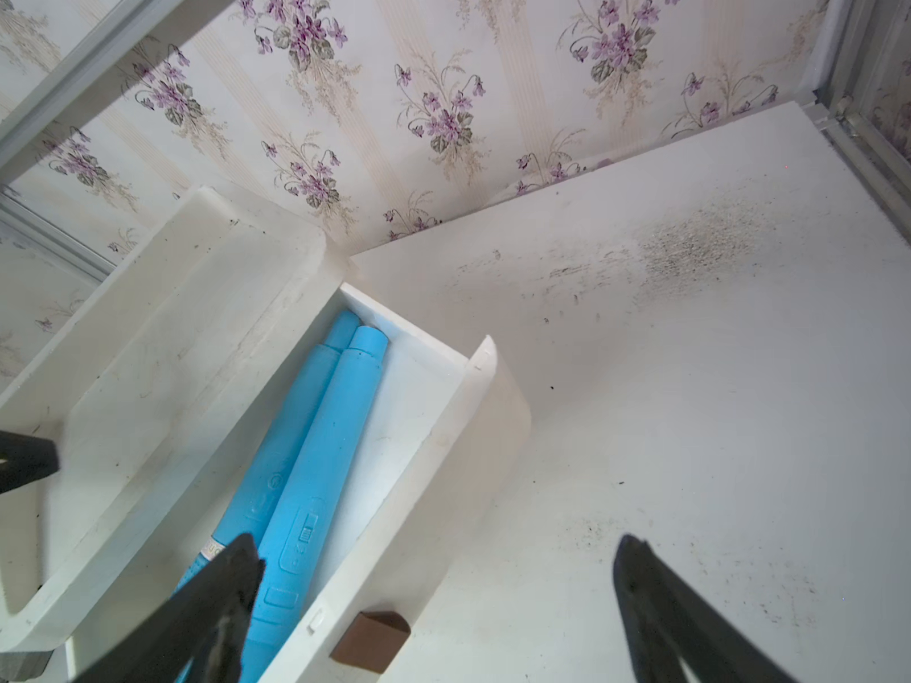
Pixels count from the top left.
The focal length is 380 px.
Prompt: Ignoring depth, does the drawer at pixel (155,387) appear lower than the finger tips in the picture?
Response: No.

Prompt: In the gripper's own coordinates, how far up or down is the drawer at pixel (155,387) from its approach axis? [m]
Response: The gripper's vertical error to the drawer at pixel (155,387), expressed in its own frame, is 0.061 meters down.

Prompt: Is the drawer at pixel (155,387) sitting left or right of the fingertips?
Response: To reach the drawer at pixel (155,387), the hand has to go left.

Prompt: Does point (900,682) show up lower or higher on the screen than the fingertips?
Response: Point (900,682) is lower in the image.

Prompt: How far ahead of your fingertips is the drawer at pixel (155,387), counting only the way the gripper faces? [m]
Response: Counting only the direction the gripper points, the drawer at pixel (155,387) is ahead of the jaw tips by 0.163 meters.

